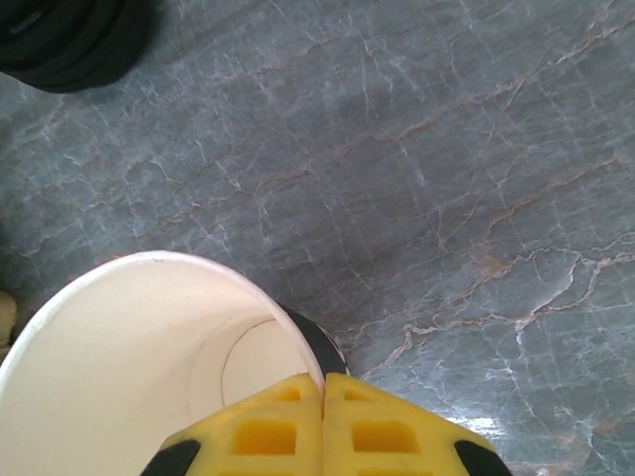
Please report the distance between the lens and point (36, 288). Give it in centimeters. No need to be exact. Answer: 24 centimetres.
I need the actual distance from point (151, 376) to point (326, 77), not the on-screen one. Give it in centimeters. No need to be exact. Answer: 15 centimetres.
Give me the range from the camera to point (338, 201). Give it in centimeters. No need to be exact. Answer: 20 centimetres.
point (151, 376) or point (326, 77) nearer to camera Answer: Point (151, 376).
camera to point (559, 351) distance pls
Give it in centimeters. No need to be exact. Answer: 17 centimetres.
How far apart, point to point, are point (36, 288) and point (143, 346) (centimeters)? No need to be exact. Answer: 15 centimetres.
